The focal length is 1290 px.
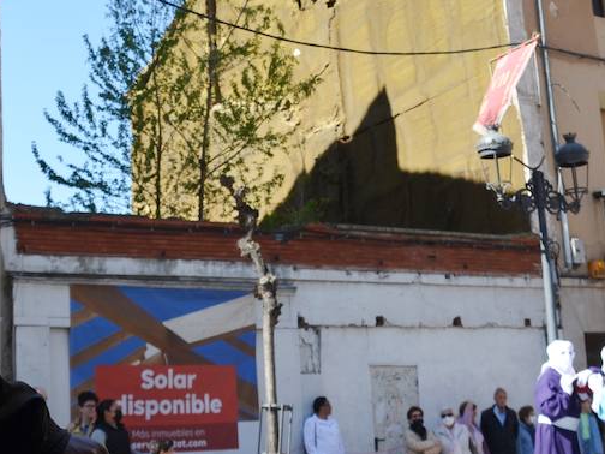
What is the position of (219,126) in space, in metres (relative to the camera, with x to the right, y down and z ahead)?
(-1.49, -1.80, 23.03)

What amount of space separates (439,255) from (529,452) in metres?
3.58

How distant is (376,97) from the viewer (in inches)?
1078

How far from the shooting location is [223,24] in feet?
73.1

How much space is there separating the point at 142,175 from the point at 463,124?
635cm

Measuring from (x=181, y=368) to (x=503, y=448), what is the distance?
201 inches

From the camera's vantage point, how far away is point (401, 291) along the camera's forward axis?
837 inches

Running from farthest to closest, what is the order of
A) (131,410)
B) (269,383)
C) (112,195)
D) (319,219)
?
(319,219) > (112,195) > (131,410) > (269,383)

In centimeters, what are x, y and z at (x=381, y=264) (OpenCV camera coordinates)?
(128, 61, 2109)

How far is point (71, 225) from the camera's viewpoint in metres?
18.2

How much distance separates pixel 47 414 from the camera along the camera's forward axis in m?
1.46

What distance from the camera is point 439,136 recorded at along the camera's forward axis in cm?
2555

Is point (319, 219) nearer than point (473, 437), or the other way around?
point (473, 437)

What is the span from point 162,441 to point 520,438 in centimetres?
643

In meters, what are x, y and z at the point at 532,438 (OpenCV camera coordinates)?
(3.68, 3.37, 20.88)

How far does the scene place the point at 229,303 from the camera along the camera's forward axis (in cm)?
1934

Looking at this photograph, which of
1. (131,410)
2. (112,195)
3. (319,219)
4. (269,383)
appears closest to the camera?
(269,383)

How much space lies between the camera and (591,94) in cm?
2480

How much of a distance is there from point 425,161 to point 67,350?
34.0ft

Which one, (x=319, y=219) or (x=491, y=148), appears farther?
(x=319, y=219)

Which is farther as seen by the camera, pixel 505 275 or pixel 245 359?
pixel 505 275

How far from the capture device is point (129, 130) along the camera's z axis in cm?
2233

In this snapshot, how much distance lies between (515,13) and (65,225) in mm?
10300
